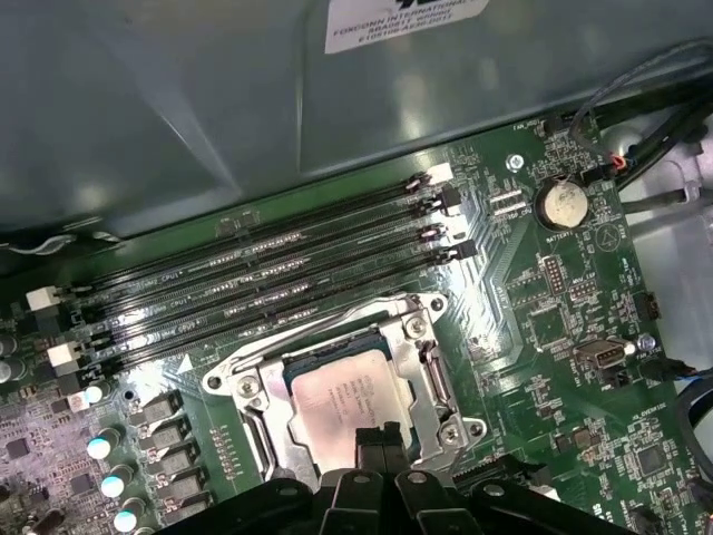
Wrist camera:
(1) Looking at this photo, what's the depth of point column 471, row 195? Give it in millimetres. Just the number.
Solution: 187
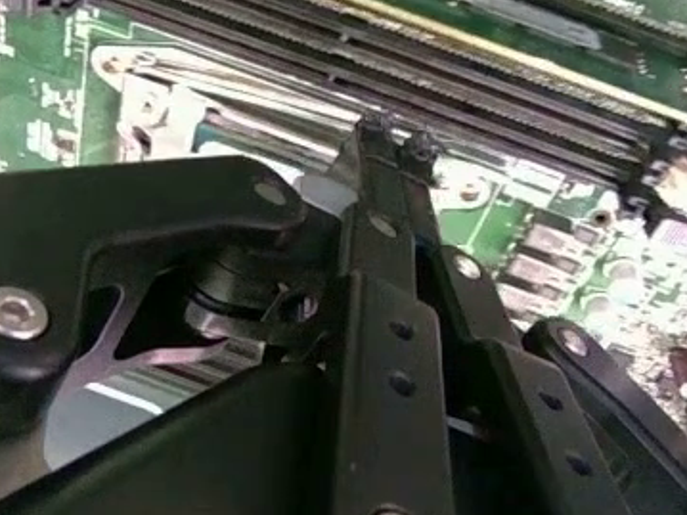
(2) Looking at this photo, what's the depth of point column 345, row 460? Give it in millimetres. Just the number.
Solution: 69
